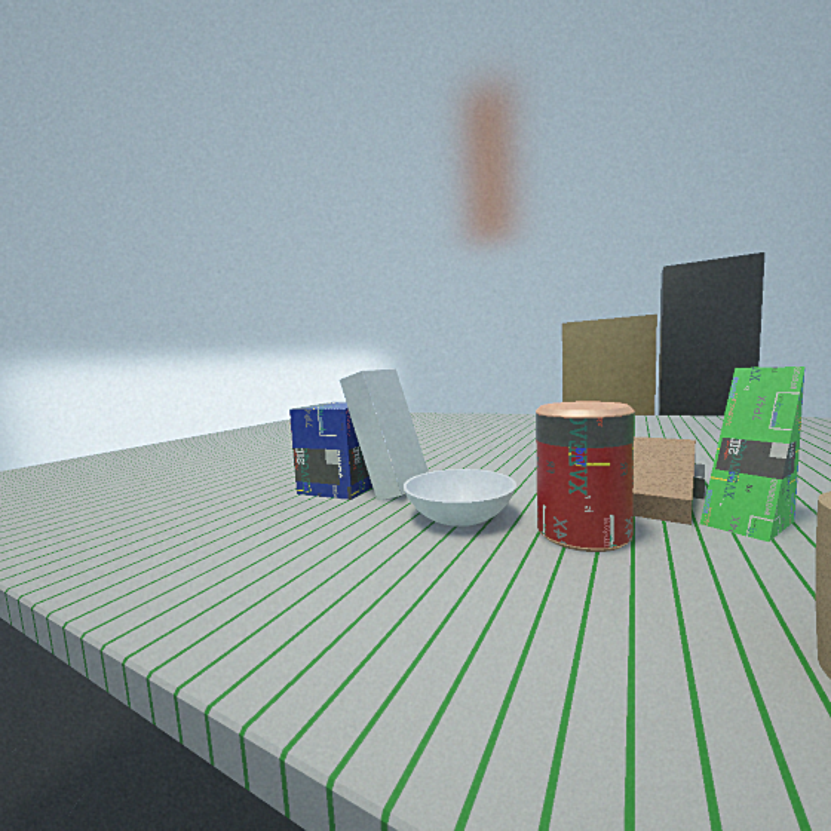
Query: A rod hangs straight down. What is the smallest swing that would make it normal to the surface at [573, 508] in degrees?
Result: 90
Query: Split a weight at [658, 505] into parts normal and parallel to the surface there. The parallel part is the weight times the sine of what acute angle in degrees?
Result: 75
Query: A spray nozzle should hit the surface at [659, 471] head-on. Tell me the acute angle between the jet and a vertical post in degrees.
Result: 15
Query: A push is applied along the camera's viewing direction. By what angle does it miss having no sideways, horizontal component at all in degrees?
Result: 83
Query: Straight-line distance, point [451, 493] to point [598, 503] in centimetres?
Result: 16.4
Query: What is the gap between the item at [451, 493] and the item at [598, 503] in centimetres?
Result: 2.0
